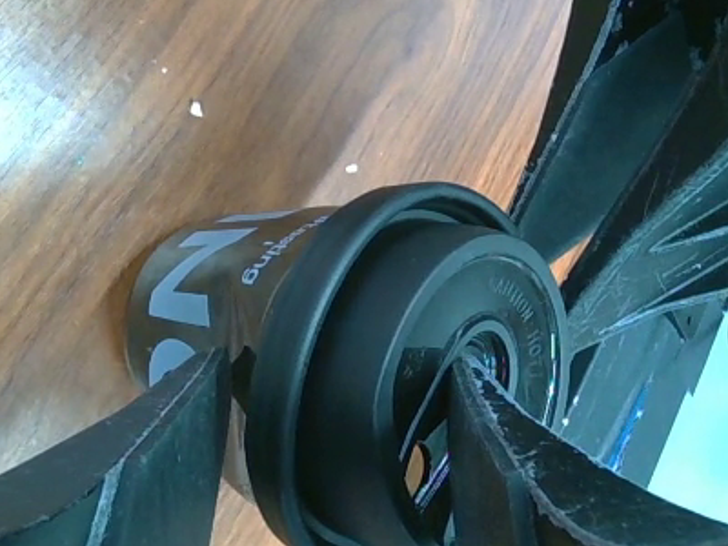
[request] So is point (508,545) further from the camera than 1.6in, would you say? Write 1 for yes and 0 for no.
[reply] 1
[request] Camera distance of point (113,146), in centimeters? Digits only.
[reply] 19.6
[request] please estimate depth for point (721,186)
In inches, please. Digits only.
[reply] 5.9
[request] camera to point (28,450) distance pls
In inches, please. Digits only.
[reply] 7.5
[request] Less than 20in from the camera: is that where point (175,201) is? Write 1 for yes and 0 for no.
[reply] 1
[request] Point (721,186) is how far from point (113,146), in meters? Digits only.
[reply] 0.154
